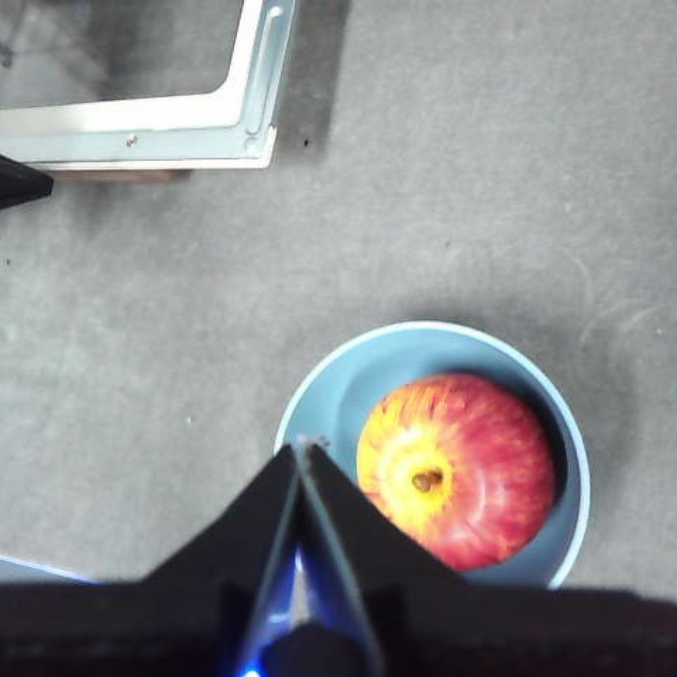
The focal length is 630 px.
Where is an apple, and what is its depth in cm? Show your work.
Location: (456, 468)
Opposite edges: (380, 402), (541, 526)
Apparent size = √((541 - 380)² + (526 - 402)²) = 203 px
Real size ≈ 7.1 cm
Depth = focal length × real size / apparent size = 630 × 7.1 / 203 = 22.0 cm
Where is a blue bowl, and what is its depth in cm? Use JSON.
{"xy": [330, 405], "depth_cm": 28.6}
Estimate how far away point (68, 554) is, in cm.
36.2
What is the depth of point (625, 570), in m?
0.259
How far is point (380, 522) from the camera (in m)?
0.096
